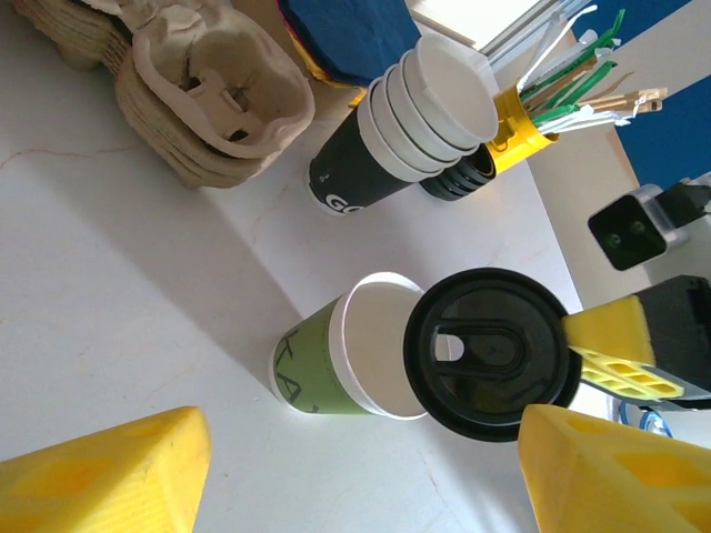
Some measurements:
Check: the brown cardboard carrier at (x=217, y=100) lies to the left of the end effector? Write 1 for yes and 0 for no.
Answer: 1
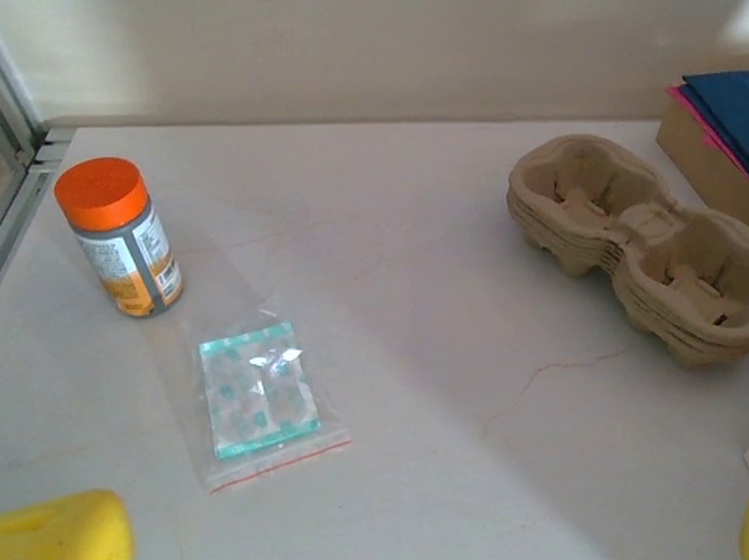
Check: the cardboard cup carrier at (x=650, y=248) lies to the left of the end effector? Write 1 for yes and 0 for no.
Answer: 0
